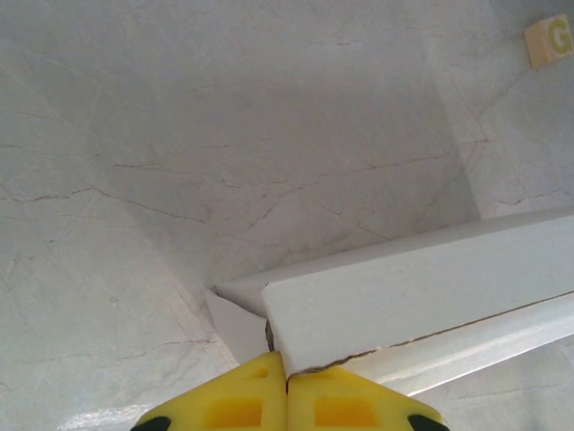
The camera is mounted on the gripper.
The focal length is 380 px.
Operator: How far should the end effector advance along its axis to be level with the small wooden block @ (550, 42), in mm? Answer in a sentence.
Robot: Along the tool axis, the small wooden block @ (550, 42) sits beyond the tool tip by 238 millimetres.
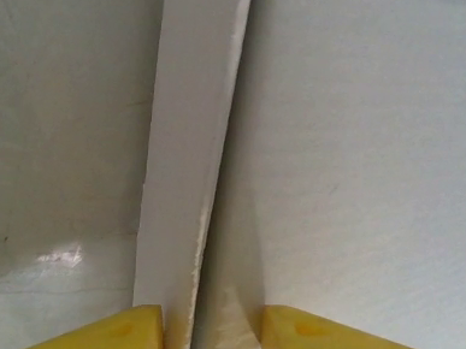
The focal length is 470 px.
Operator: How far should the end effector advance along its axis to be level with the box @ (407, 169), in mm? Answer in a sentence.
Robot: Along the tool axis, the box @ (407, 169) sits beyond the tool tip by 25 millimetres.
